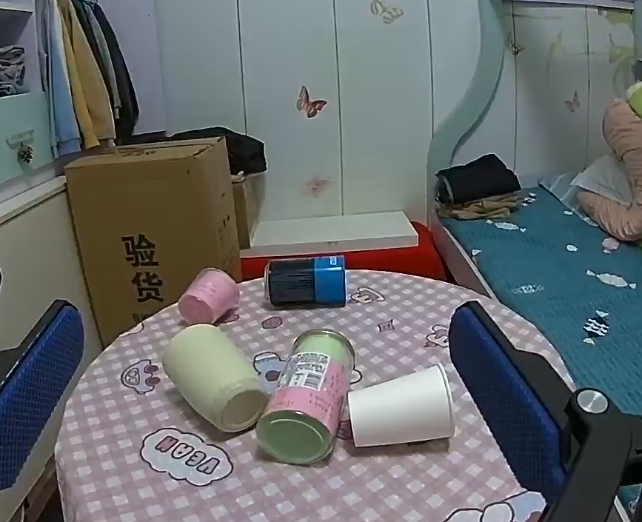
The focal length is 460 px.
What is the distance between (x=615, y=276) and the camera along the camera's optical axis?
118.4cm

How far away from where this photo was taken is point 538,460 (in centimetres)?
7.8

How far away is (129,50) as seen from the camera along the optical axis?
1623 mm

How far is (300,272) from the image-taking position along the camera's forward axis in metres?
0.639

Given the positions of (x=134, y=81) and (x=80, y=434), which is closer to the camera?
(x=80, y=434)

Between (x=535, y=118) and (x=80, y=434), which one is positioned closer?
(x=80, y=434)

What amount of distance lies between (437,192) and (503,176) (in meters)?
0.282

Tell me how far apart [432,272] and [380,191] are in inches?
18.12

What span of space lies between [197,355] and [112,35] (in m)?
1.589

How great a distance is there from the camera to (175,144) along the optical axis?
140.0 cm

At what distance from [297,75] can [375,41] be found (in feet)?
1.185

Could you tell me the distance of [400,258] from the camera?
1.708 meters

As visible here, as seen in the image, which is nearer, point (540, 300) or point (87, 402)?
point (87, 402)

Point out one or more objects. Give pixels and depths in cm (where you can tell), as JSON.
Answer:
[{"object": "cardboard box", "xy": [153, 228], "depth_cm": 125.4}, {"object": "blue band", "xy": [329, 281]}]

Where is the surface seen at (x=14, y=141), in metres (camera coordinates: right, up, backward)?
(-0.886, 0.318, -1.078)

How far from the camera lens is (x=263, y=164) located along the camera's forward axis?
1.812 m

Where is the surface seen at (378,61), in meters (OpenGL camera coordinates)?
(0.253, 0.815, -1.762)

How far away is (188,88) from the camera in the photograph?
5.834 feet
